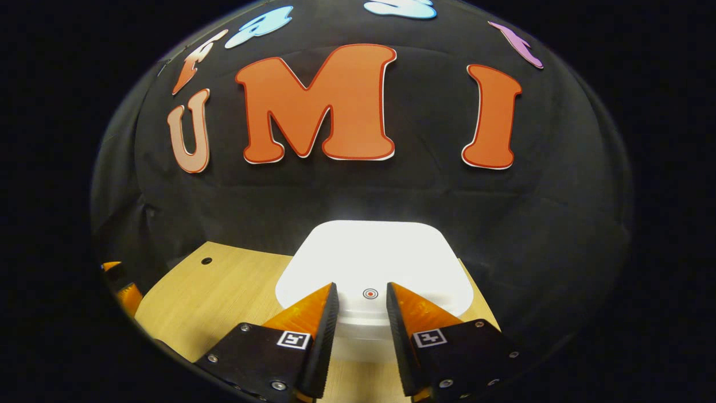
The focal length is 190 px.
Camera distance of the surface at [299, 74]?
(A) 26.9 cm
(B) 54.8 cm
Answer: A
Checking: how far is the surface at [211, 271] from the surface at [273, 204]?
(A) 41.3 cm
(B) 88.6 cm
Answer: A
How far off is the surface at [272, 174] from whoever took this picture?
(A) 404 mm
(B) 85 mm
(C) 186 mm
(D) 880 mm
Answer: A
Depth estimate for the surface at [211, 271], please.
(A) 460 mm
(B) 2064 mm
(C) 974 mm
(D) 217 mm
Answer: A
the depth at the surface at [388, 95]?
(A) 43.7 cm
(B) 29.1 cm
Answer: B
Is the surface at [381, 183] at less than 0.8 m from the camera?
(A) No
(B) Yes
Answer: B
